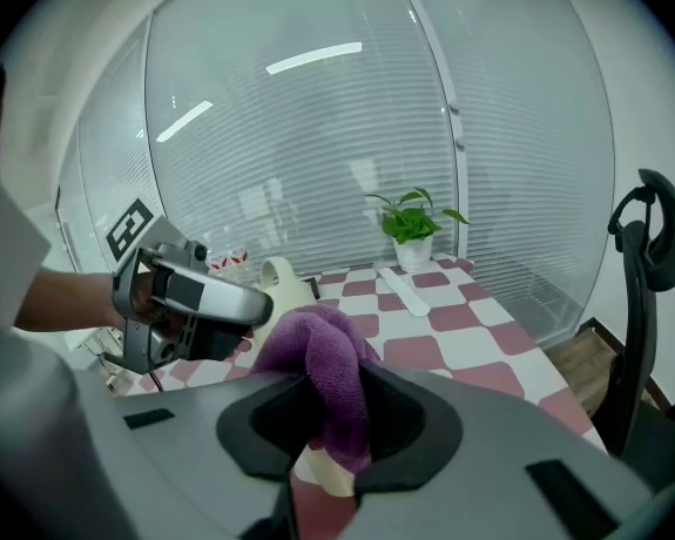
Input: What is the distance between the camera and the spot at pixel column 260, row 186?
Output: The camera is 52.5 cm from the spot at pixel column 260, row 186.
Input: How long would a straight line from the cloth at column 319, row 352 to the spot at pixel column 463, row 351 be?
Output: Around 23.9 cm, point to point.
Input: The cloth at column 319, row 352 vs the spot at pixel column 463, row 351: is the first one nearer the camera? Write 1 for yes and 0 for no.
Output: 1
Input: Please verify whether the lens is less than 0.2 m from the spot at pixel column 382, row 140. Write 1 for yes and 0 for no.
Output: 0
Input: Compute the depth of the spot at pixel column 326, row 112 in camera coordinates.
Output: The camera is 41.5 cm from the spot at pixel column 326, row 112.
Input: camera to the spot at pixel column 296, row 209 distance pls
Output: Its depth is about 55.0 cm.
